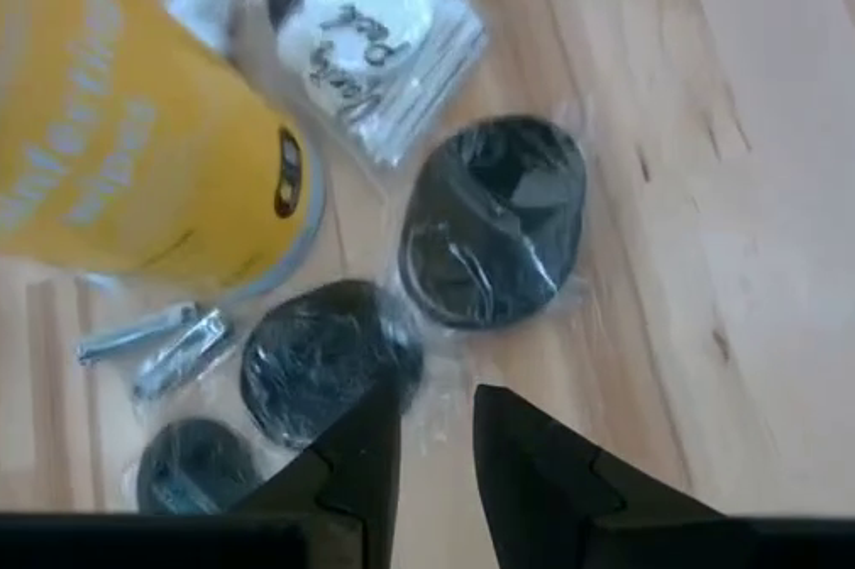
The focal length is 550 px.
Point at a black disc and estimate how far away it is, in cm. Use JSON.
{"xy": [495, 212], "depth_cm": 22.4}
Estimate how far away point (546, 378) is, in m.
0.230
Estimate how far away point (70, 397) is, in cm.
32.3
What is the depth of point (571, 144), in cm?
22.5
